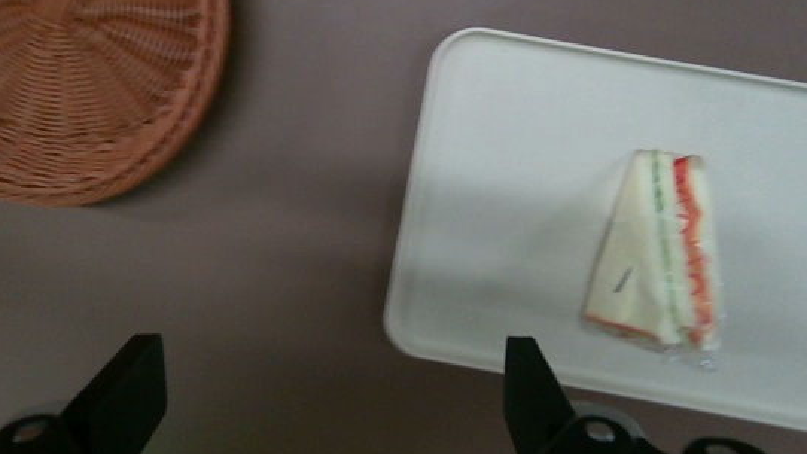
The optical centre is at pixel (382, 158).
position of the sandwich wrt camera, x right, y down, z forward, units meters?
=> (0.178, 0.072, 0.371)
